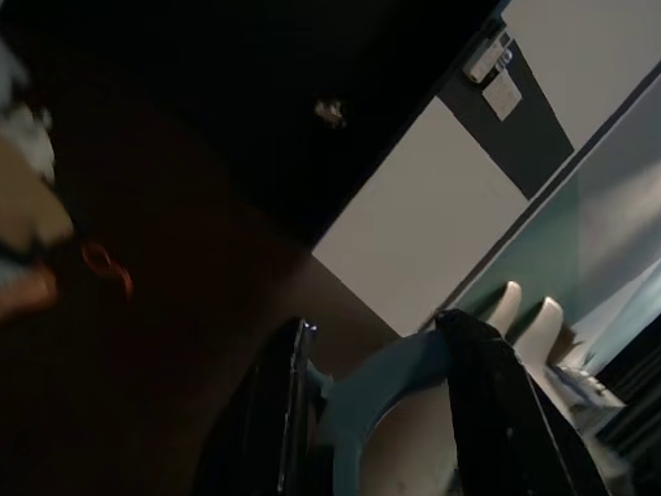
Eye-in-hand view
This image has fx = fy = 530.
distance camera point (208, 439)
(in cm)
=> Around 7.8 centimeters.
distance camera point (8, 160)
(in cm)
=> Around 29.5 centimeters.
distance camera point (22, 165)
(in cm)
=> Around 30.1 centimeters.
distance camera point (380, 379)
(in cm)
=> Around 10.1 centimeters.
